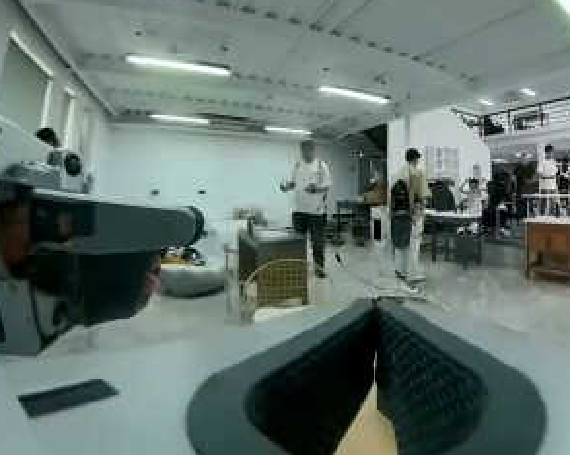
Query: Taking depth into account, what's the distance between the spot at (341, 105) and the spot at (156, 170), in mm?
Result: 3661 millimetres.
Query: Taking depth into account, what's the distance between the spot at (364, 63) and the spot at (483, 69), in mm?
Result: 1724 millimetres.
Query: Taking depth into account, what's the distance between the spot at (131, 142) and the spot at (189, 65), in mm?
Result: 3002 millimetres.
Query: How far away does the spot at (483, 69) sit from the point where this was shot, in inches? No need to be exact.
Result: 116 inches.
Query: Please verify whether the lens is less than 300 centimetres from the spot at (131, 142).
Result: Nope.
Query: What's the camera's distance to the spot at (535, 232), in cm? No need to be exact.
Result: 267 centimetres.
